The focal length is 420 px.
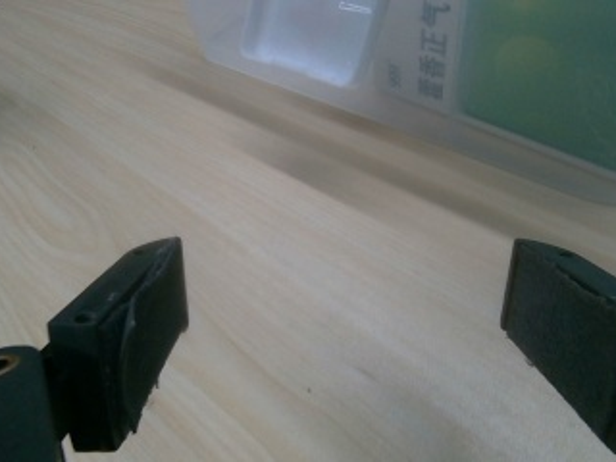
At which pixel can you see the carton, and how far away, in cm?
(572, 77), 16.1 cm

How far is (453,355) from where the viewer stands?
0.15m

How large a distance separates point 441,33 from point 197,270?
15.0cm

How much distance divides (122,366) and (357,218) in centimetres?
14.5

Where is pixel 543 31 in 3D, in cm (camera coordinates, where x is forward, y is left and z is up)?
(15.1, -8.5, 7.2)

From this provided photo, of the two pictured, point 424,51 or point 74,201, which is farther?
point 74,201

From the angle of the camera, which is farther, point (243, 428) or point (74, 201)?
point (74, 201)

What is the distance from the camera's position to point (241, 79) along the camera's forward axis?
28.6 cm

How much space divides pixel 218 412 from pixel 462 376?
3.56 inches

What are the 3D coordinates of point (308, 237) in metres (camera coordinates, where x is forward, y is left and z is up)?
(0.197, 0.000, -0.003)

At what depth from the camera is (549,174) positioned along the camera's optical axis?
0.19 m

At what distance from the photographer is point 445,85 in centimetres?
19.2

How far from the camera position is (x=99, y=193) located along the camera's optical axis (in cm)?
24.0

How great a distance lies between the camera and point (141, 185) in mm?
238

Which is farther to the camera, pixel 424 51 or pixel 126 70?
pixel 126 70

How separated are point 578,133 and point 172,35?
0.30m

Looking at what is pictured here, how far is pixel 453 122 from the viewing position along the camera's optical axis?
205mm

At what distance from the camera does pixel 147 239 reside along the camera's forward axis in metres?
0.21
